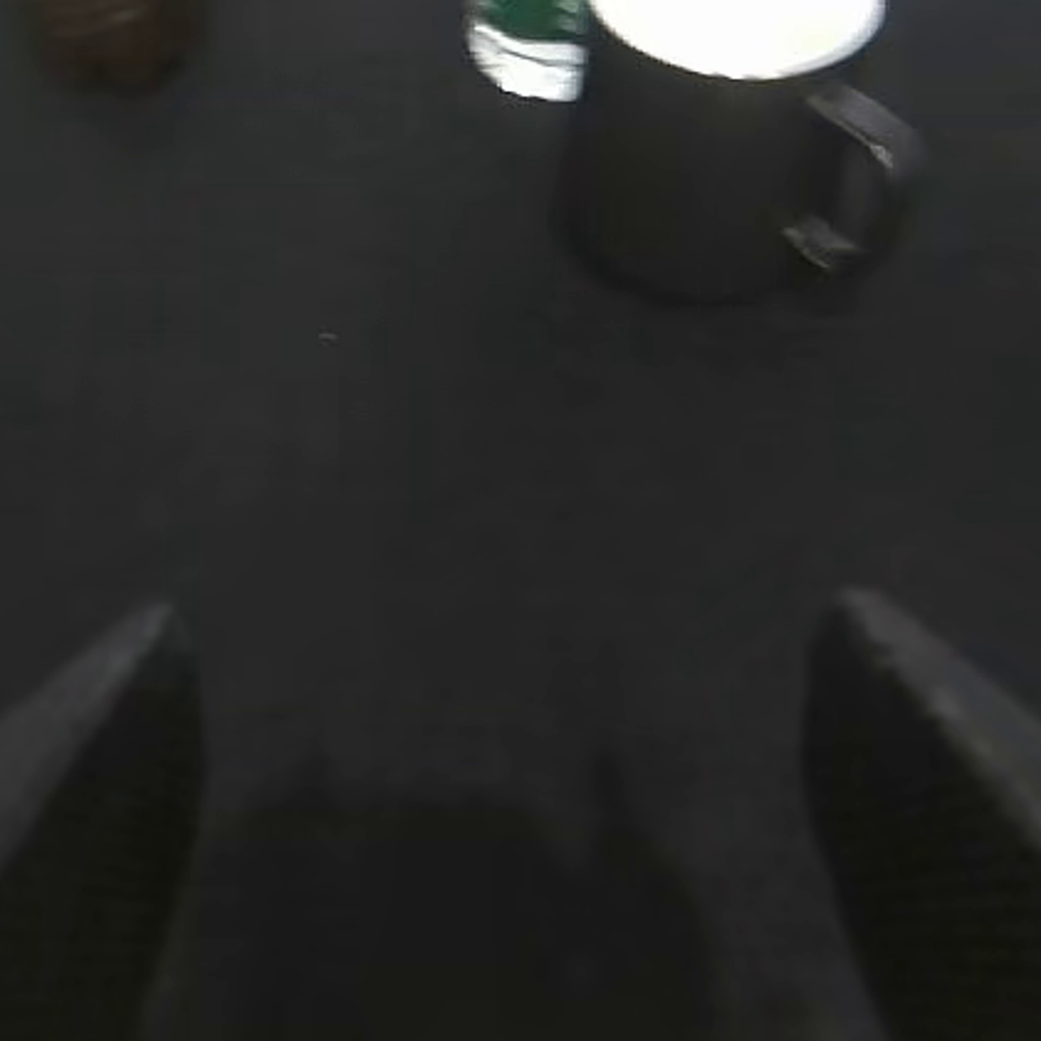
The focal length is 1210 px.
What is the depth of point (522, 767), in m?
0.23
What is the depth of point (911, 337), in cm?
30.8
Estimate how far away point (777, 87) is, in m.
0.26
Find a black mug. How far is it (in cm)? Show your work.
Position in the image: (715, 100)
Endpoints: (574, 103), (881, 103)
Apparent size = 881 - 574 = 307 px
Physical size ≈ 7.0 cm
Distance = focal length · physical size / apparent size = 1210 · 7.0 / 307 = 27.6 cm
